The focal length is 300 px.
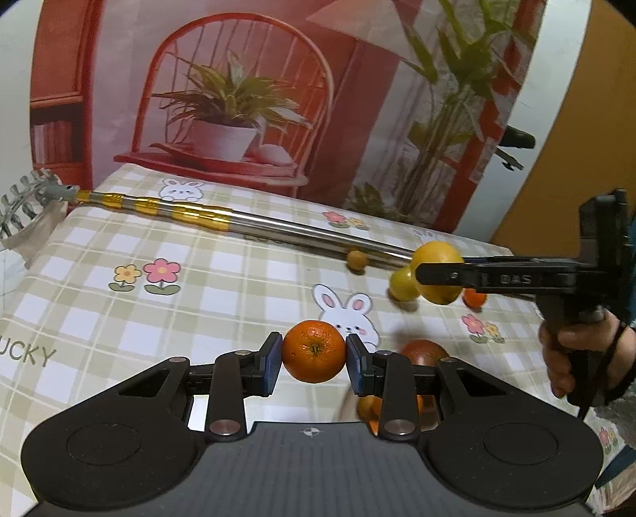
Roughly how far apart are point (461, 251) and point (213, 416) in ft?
2.015

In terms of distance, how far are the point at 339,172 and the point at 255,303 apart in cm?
50.8

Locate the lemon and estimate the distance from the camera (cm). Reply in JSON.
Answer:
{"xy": [437, 251], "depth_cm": 25.8}

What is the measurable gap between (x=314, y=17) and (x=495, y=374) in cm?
71.8

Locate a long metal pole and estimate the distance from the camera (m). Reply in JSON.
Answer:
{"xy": [278, 229], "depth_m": 0.398}

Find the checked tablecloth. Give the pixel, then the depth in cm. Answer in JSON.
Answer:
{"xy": [159, 338], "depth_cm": 24.1}

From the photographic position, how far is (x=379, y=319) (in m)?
0.345

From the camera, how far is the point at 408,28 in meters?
0.483

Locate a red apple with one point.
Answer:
(424, 353)

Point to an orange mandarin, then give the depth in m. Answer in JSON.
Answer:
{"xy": [314, 342], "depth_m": 0.138}

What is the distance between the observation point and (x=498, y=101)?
0.607 m

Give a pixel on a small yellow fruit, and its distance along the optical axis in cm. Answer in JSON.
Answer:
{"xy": [402, 284], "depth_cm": 35.7}

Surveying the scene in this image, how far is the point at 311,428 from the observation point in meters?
0.065

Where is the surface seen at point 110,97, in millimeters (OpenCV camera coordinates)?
(-455, -388, 473)

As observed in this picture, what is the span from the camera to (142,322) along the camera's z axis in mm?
247

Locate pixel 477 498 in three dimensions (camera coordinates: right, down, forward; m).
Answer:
(0.031, 0.043, 0.036)

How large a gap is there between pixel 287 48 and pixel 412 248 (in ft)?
1.590

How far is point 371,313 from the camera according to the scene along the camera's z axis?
0.349m

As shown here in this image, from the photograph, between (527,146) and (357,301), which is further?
(527,146)

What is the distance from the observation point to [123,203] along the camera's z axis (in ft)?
1.166

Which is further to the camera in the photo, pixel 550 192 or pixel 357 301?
pixel 550 192

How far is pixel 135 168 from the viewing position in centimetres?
47.1
